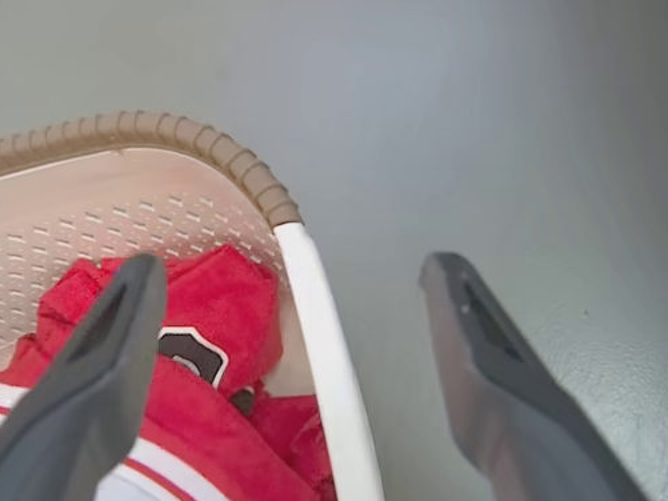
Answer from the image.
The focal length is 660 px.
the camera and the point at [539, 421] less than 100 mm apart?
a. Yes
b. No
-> a.
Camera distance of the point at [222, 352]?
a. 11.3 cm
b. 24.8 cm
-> b.
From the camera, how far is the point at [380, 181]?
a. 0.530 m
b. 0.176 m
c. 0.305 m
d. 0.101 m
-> c.
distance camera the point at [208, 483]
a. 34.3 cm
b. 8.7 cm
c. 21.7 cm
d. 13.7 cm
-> c.
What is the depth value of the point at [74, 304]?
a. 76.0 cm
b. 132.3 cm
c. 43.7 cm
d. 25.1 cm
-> d.
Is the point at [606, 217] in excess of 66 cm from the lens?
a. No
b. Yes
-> a.
